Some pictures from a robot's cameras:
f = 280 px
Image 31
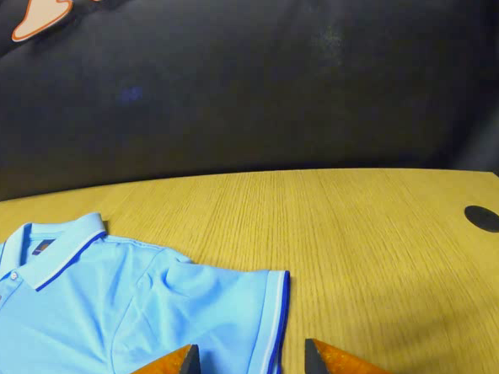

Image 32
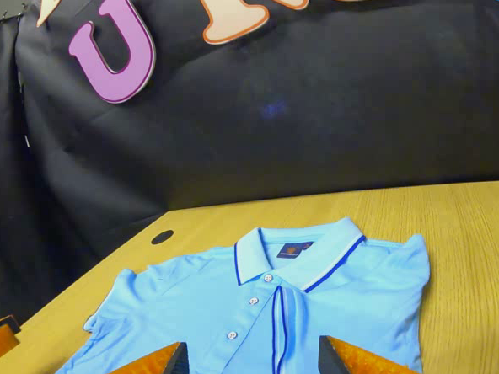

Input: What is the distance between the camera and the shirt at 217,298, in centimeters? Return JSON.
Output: {"value_cm": 26.8}
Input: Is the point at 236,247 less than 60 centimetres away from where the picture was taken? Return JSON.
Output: {"value": true}
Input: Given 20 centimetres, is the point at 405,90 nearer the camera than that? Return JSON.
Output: {"value": false}
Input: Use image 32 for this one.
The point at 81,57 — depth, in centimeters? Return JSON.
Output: {"value_cm": 48.7}
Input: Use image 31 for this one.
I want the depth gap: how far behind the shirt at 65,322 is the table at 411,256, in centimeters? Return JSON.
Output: {"value_cm": 4.0}
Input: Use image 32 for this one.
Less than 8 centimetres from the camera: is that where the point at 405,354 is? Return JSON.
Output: {"value": false}
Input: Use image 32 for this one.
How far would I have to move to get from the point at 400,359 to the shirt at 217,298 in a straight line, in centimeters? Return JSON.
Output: {"value_cm": 20.2}
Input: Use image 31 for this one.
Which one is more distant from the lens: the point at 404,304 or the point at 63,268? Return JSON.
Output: {"value": "point at 63,268"}
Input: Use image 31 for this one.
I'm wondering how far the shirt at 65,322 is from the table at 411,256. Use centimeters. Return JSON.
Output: {"value_cm": 29.1}
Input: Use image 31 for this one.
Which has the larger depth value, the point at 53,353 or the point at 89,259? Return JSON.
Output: {"value": "point at 89,259"}
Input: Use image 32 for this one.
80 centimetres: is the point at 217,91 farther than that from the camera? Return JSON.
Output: {"value": false}
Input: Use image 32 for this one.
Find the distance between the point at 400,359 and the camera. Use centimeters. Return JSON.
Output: {"value_cm": 11.6}
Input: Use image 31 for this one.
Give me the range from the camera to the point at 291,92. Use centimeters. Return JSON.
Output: {"value_cm": 32.4}
